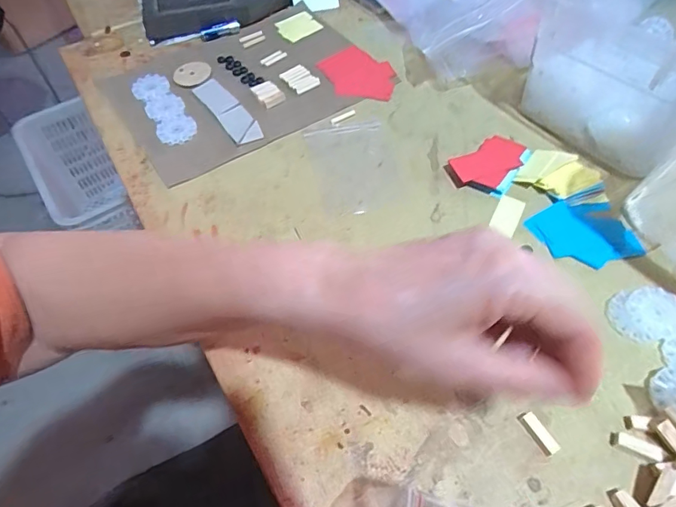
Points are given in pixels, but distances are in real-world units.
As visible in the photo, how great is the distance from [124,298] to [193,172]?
0.213m

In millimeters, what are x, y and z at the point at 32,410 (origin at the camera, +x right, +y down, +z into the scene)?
(-717, 369, 1085)

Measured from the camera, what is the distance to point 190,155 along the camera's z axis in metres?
0.457

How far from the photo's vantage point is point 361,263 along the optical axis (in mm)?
209

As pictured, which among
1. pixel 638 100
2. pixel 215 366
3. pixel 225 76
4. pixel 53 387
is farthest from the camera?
pixel 53 387

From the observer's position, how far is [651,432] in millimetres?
293

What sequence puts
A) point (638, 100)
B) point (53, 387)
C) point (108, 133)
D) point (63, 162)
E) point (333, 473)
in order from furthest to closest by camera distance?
point (63, 162) → point (53, 387) → point (108, 133) → point (638, 100) → point (333, 473)

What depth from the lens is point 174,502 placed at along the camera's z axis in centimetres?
44.5

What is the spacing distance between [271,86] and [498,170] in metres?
0.263

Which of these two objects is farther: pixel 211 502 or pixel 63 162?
pixel 63 162

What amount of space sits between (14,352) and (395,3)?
0.548 meters

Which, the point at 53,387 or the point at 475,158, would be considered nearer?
the point at 475,158

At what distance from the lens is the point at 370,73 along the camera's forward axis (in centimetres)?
52.7

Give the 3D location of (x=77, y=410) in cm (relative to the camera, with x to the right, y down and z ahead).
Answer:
(-58.1, 35.0, 103.1)

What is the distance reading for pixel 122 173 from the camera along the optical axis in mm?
438

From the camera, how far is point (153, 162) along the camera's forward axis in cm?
45.1

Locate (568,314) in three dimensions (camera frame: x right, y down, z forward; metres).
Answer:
(0.098, 0.026, 0.195)

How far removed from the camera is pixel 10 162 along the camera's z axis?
1.582 m

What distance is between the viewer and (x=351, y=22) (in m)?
0.596

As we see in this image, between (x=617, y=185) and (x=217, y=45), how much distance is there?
18.45 inches

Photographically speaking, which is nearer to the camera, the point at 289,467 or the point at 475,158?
the point at 289,467

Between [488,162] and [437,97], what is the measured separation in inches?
4.64
